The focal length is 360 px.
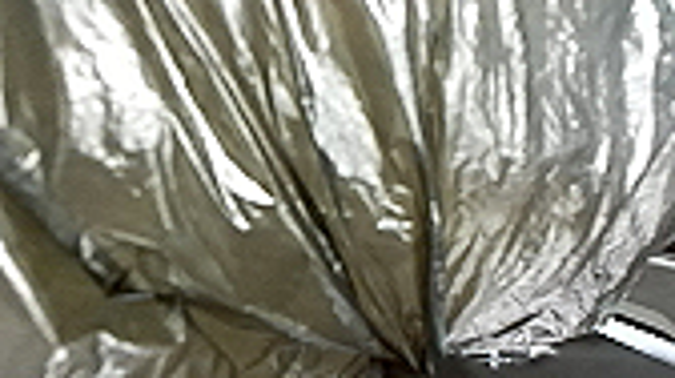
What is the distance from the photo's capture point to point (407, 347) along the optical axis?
4.85 inches

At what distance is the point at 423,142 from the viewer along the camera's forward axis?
0.121m

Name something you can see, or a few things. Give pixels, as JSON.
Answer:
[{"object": "trash bag", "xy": [243, 182]}]

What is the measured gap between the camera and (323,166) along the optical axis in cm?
12.0

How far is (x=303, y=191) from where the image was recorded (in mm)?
122

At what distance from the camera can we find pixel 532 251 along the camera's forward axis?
132 mm

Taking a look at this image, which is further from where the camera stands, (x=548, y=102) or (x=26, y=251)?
(x=548, y=102)

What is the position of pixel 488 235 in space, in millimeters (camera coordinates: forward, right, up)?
(127, 53, -16)

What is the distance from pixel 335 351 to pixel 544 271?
0.270 ft

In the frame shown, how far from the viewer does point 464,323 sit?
0.431 ft

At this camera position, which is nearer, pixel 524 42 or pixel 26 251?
pixel 26 251

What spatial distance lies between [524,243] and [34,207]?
0.157 metres

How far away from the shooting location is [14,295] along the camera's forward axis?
10.3cm

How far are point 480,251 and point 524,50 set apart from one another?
7.1 cm

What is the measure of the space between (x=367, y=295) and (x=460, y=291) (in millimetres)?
33

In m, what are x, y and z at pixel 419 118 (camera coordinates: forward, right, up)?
(0.121, 0.027, 0.023)

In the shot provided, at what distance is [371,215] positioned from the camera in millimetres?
120
